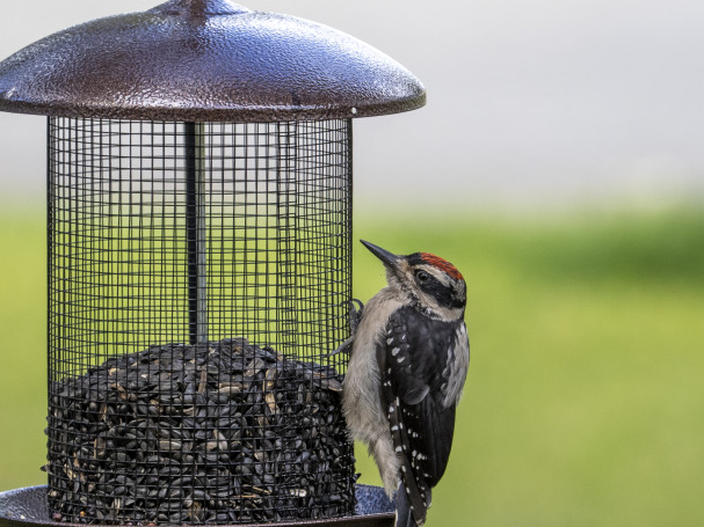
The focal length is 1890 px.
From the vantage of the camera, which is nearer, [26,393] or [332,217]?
[332,217]

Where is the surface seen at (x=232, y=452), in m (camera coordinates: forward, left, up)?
(5.14, 0.32, -0.51)

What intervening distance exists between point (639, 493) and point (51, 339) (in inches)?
226

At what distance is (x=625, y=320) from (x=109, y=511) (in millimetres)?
8935

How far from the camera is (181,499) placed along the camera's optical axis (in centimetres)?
508

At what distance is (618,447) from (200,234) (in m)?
6.66

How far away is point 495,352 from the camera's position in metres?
13.0

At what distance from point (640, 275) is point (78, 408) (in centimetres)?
969

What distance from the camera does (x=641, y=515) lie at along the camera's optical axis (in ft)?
34.3

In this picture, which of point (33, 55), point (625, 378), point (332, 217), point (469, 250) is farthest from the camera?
point (469, 250)

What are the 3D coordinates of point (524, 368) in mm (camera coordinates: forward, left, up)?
(12719, -1166, -712)

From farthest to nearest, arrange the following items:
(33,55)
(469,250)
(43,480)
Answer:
(469,250)
(43,480)
(33,55)

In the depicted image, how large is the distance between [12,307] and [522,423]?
410 cm

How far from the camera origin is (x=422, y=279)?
5673mm

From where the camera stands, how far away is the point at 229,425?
203 inches

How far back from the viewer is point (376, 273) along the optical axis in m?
13.5

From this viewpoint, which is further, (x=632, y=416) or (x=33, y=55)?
(x=632, y=416)

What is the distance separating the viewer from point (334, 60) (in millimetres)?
4672

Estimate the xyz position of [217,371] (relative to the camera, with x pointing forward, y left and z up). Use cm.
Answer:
(520, 37, -30)

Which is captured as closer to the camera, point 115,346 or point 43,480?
point 115,346

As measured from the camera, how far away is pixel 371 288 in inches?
509

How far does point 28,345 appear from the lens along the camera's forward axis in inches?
515

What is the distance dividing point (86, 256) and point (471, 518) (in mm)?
5319
